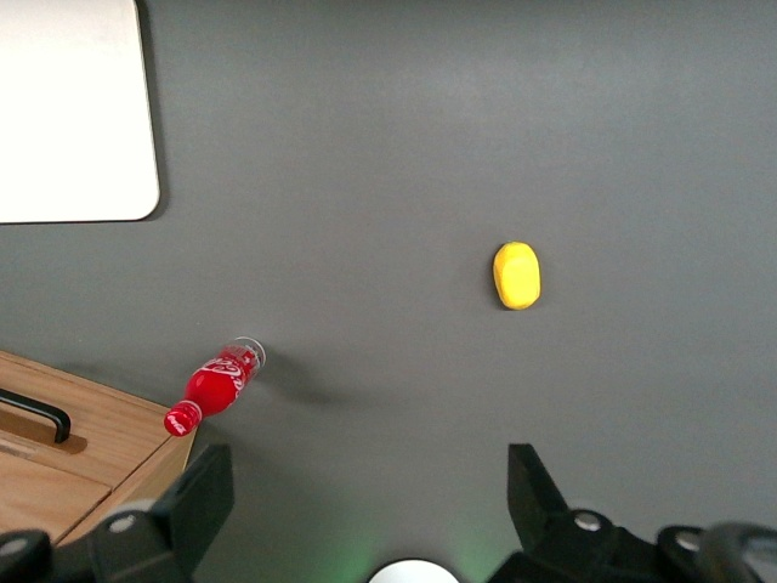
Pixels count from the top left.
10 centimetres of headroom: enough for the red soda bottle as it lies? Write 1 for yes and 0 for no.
0
